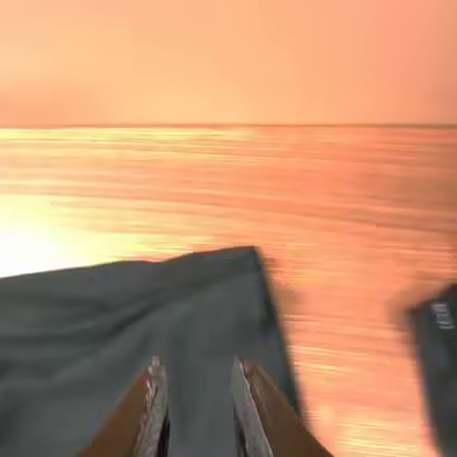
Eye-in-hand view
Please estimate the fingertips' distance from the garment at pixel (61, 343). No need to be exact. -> Looks like 30cm.
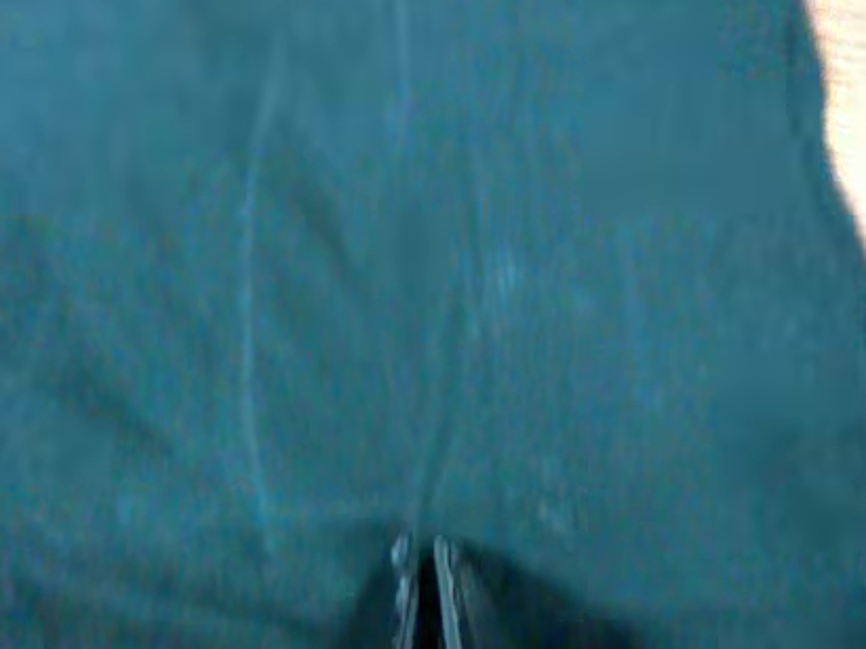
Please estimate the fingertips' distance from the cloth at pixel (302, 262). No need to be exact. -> Looks like 5cm.
